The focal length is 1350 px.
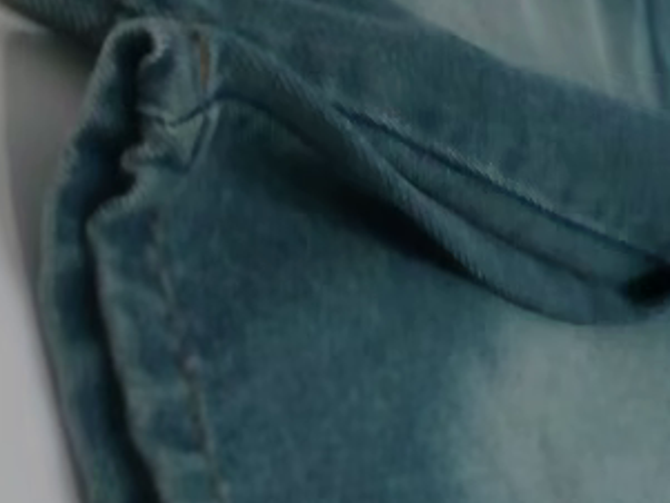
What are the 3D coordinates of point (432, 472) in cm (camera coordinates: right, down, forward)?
(1.8, 4.0, 24.5)

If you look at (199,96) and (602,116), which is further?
(602,116)

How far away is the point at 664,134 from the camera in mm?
310

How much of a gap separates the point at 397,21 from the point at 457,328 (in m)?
0.061

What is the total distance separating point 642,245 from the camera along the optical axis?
323 mm

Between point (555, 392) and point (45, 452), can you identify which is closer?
point (45, 452)

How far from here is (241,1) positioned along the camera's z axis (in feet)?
0.773

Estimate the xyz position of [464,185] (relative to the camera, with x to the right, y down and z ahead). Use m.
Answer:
(0.025, -0.013, 0.262)

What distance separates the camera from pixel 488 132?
26.7cm

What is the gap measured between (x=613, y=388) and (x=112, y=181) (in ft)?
0.525

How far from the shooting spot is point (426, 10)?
0.315 metres

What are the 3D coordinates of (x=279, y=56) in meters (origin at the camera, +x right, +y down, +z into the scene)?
(-0.009, -0.033, 0.229)

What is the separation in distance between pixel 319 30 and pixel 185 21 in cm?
3.1

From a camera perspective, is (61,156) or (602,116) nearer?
(61,156)

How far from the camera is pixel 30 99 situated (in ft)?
0.670

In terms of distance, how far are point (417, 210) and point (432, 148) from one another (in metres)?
0.014

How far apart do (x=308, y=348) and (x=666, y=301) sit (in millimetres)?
135

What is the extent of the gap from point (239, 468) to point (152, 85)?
58mm

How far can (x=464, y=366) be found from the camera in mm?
267

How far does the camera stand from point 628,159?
303mm

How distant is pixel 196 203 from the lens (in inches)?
8.50
